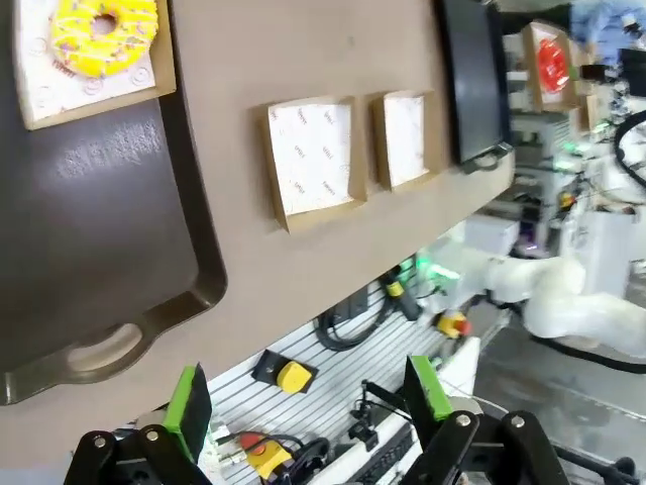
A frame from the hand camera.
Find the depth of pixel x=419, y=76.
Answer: 55.0 cm
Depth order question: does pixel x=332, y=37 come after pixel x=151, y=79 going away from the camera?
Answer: Yep
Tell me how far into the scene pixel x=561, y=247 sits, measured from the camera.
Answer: 224.0 cm
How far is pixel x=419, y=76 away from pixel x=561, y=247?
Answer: 234.3 cm
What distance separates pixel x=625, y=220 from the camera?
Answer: 191.3 cm
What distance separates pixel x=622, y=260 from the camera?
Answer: 193.6 cm
